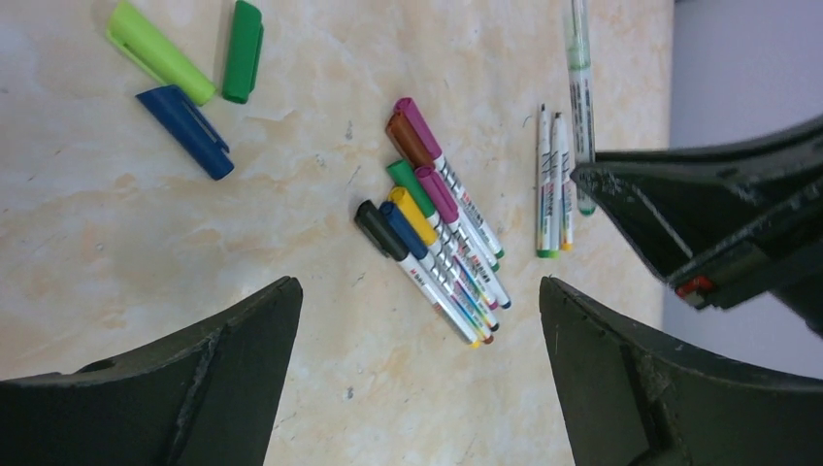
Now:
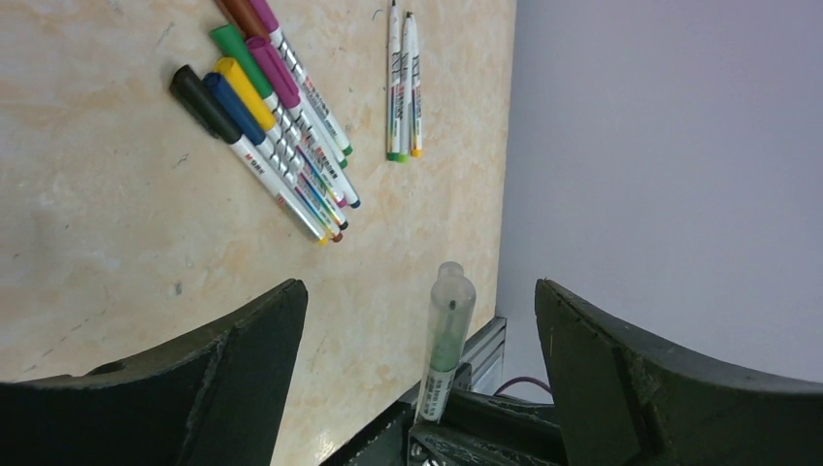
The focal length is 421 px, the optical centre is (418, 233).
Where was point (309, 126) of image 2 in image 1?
[465, 238]
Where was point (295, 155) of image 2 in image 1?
[452, 265]
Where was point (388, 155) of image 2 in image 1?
[538, 252]
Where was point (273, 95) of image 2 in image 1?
[435, 214]
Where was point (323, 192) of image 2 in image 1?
[477, 297]
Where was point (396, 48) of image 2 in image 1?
[546, 148]
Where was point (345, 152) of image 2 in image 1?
[497, 256]
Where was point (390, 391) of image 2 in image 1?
out of view
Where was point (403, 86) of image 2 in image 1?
[552, 184]
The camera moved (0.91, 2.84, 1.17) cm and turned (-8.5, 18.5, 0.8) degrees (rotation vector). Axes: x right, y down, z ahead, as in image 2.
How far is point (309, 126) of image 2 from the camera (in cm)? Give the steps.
Match in image 1: (465, 238)
Lens distortion: small
Without the rotation = (465, 238) rotated by (8.5, -18.5, -0.8) degrees = (327, 174)
Shift in y = 174 - 126 = 48 px
Pixels from centre = 174 - 233 = -59 px
Depth = (focal length * move down - pixels from centre * move ahead) / shift = (421 * 2.84 - (-59) * 1.17) / 48 = (1195.64 - (-69.03)) / 48 = 1264.67 / 48 = 26.3 cm
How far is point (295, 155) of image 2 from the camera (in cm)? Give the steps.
Match in image 1: (452, 265)
Lens distortion: small
Without the rotation = (452, 265) rotated by (8.5, -18.5, -0.8) degrees = (314, 202)
Shift in y = 202 - 155 = 47 px
Pixels from centre = 202 - 233 = -31 px
Depth = (focal length * move down - pixels from centre * move ahead) / shift = (421 * 2.84 - (-31) * 1.17) / 47 = (1195.64 - (-36.27)) / 47 = 1231.91 / 47 = 26.2 cm
